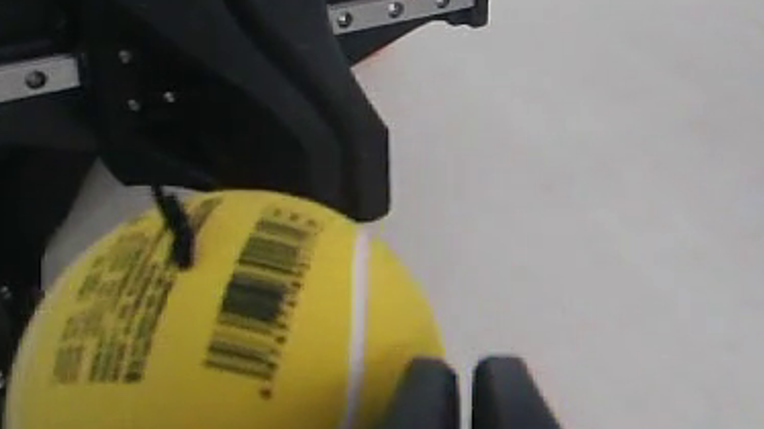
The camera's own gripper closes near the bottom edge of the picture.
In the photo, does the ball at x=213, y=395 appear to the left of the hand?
yes
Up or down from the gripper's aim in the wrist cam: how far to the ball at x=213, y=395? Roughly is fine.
up by 11 mm
